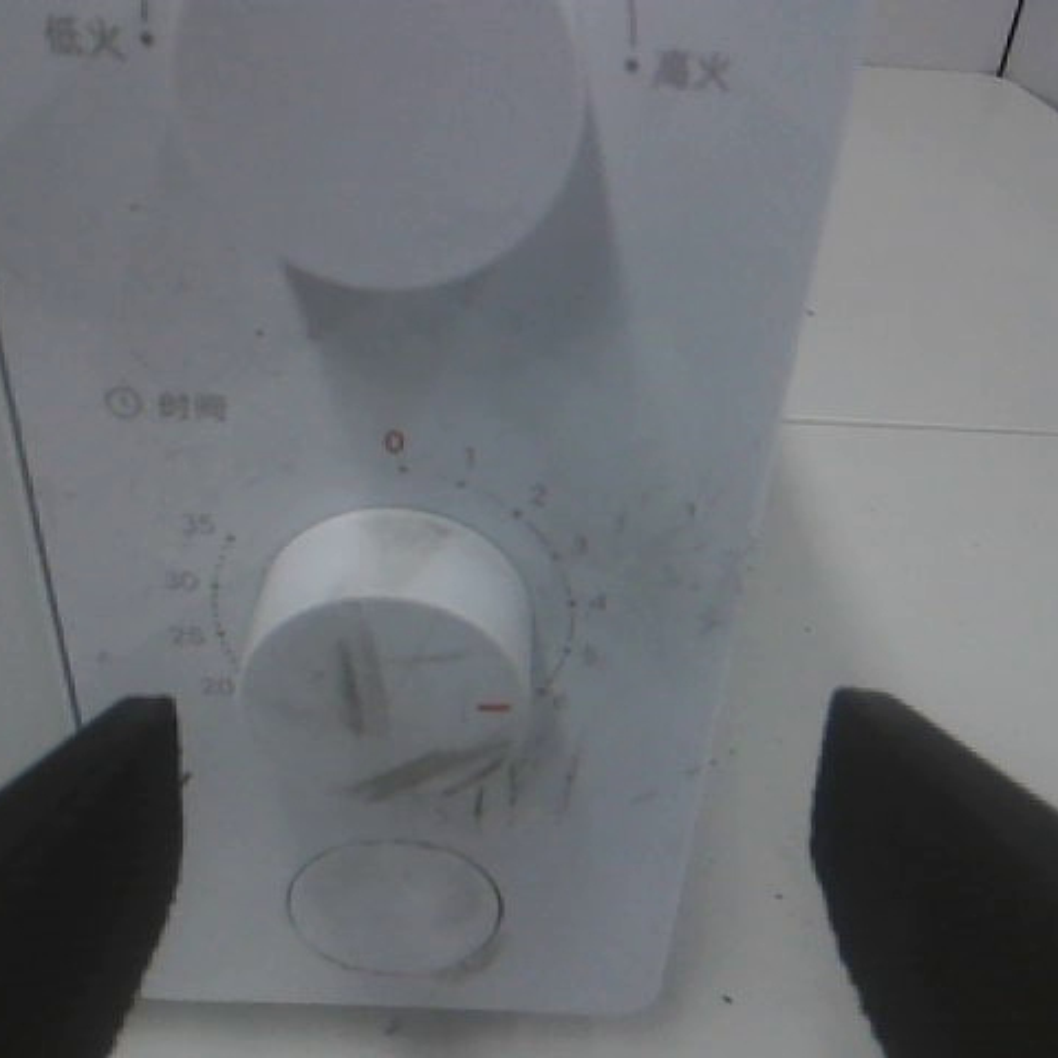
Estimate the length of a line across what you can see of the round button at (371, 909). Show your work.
Real span ~ 3.6 cm
Endpoints: (289, 909), (501, 909)
Apparent span = 501 - 289 = 212 px
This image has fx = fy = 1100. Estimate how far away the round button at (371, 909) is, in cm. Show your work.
Distance = focal length * real span / apparent span = 1100 * 3.6 / 212 = 18.7 cm
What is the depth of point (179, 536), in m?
0.144
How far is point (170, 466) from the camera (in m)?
0.138
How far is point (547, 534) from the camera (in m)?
0.143
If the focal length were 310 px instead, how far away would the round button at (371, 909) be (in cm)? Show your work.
Distance = focal length * real span / apparent span = 310 * 3.6 / 212 = 5.3 cm
